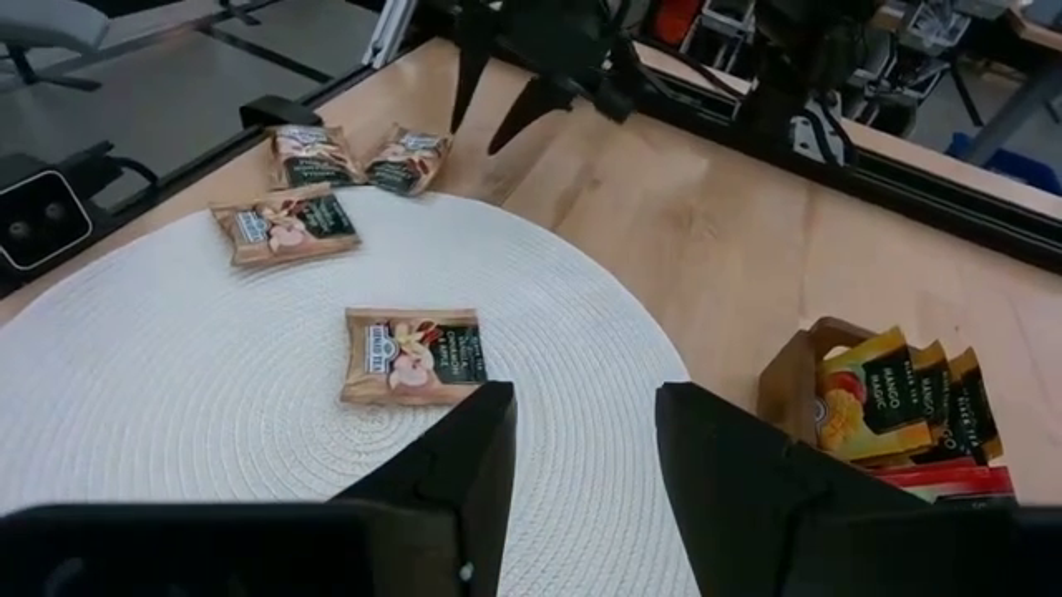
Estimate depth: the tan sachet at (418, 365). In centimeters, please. The tan sachet at (418, 365) sits about 28.7 cm away.
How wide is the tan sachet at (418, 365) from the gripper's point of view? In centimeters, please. Just about 7.0 cm.
